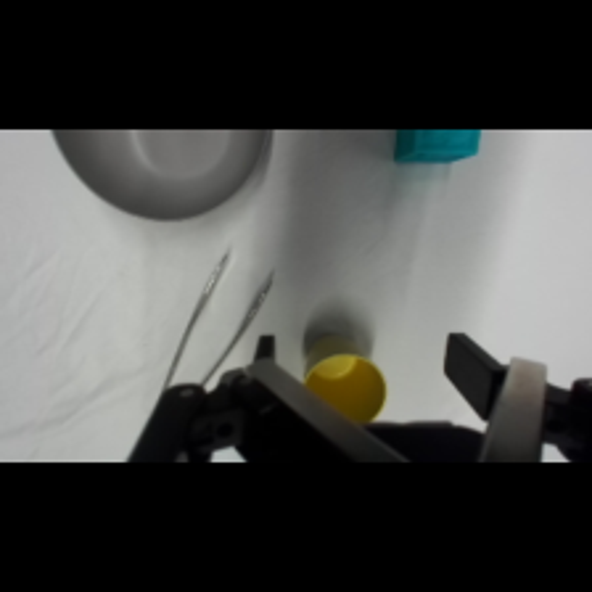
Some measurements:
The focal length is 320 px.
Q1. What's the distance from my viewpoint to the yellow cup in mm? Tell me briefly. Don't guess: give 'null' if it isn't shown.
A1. 354 mm from the camera.

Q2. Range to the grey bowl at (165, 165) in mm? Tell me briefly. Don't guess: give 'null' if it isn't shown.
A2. 312 mm, roughly.

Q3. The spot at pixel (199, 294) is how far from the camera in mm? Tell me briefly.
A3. Roughly 345 mm from the viewpoint.

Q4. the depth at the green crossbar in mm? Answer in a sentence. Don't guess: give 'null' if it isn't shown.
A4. null

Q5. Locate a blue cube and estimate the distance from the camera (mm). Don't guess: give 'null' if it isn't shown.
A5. (437, 144), 270 mm

